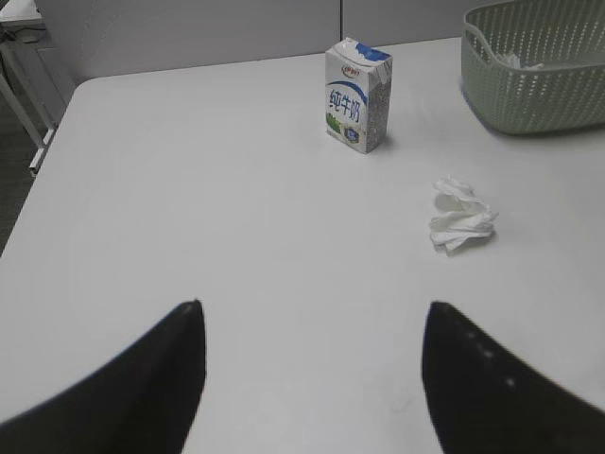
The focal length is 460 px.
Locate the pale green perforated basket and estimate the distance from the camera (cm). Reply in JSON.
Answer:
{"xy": [539, 85], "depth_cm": 45.9}

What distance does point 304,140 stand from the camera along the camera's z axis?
0.540 m

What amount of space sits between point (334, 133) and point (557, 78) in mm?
228

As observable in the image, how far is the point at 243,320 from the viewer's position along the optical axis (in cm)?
38.0

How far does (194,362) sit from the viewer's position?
110mm

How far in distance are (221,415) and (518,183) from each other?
34.9 centimetres

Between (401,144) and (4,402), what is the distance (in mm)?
433

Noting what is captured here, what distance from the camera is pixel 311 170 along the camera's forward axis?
19.79 inches

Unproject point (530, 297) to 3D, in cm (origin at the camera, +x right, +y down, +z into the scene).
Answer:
(18.2, 6.9, 37.4)

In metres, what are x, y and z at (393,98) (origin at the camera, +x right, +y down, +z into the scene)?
(0.114, -0.142, 0.586)

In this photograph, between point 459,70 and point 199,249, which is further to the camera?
point 459,70

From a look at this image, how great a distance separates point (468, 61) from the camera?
1.746 feet

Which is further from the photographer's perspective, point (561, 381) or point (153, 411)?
point (561, 381)

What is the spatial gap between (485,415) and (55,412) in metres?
0.071

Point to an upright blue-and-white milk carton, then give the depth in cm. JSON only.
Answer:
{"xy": [357, 96], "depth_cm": 46.7}

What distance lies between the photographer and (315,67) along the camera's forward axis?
0.654m

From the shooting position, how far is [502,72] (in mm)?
466

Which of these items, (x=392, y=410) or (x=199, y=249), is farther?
(x=199, y=249)

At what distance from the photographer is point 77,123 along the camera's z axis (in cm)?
60.2
